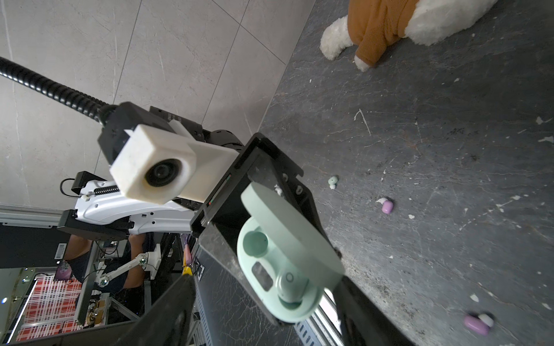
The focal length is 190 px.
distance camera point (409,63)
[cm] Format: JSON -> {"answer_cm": 37}
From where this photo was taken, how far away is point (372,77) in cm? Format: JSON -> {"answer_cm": 43}
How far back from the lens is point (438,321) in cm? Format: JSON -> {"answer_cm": 27}
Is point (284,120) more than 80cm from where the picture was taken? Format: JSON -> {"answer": false}
